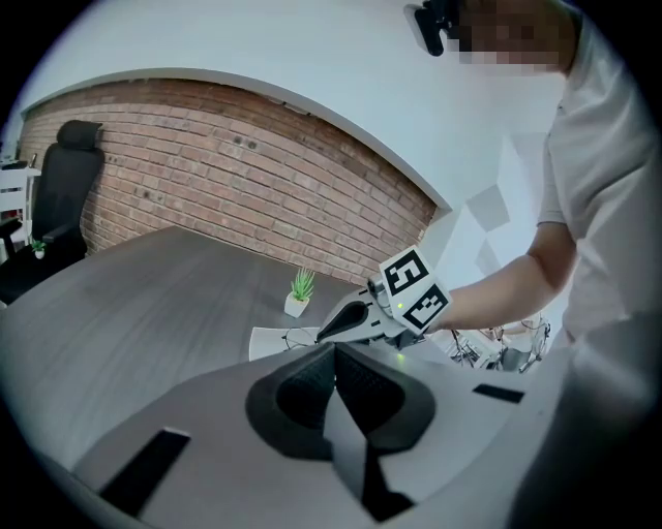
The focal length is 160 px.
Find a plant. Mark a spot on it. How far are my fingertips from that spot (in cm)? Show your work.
Where the fingertips would meet: at (342, 335), depth ≈ 11.0 cm
Plant: at (302, 285), depth ≈ 39.6 cm
Forward = object depth - fingertip depth = 39.6 - 11.0 = 28.6 cm
Right of the fingertips ≈ -8.4 cm
Down from the fingertips ≈ 0.3 cm
Distance = sqrt(forward^2 + right^2 + down^2) = sqrt(28.6^2 + (-8.4)^2 + 0.3^2) = 29.8 cm
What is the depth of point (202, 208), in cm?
57.0
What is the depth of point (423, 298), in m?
0.151
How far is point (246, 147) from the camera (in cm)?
53.7
